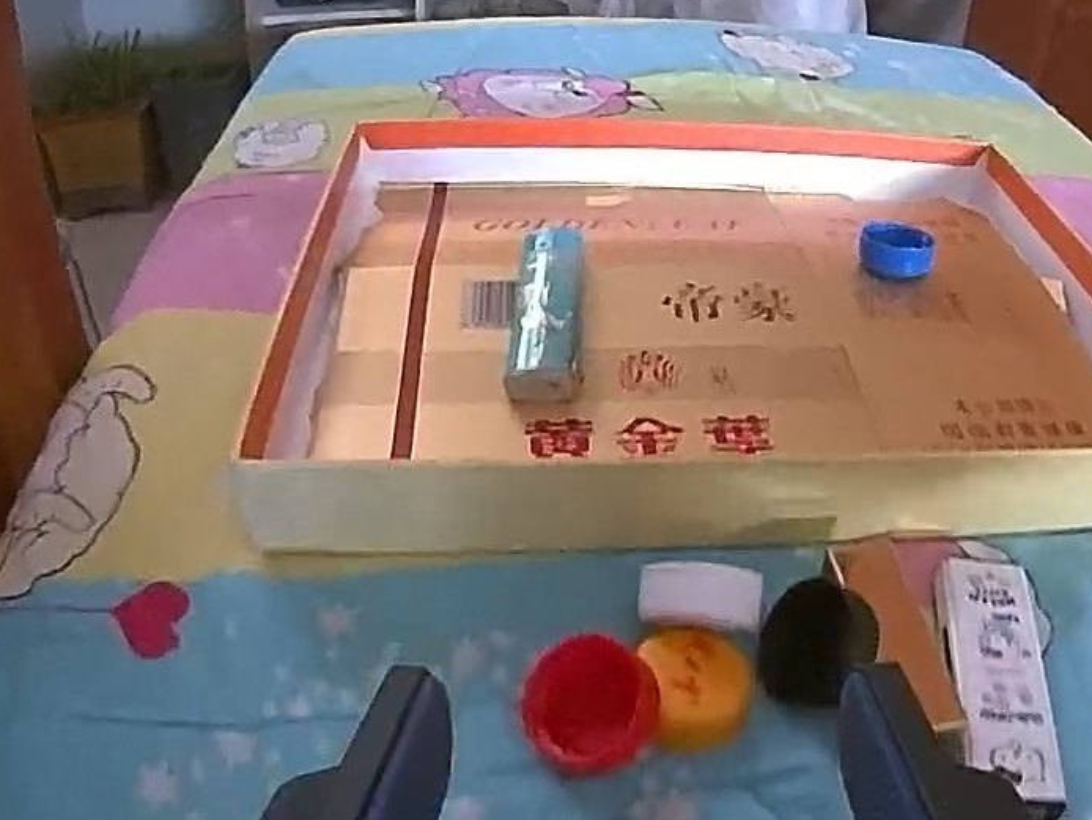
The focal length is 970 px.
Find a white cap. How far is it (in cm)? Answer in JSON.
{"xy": [702, 594], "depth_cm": 22.4}
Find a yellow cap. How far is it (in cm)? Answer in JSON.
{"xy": [697, 688], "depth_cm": 21.8}
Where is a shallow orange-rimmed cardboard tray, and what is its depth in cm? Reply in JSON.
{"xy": [741, 504], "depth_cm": 25.6}
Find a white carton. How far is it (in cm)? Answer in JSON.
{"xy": [1001, 677], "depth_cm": 22.5}
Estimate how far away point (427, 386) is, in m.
0.307
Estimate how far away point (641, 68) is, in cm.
58.1
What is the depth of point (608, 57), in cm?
59.5
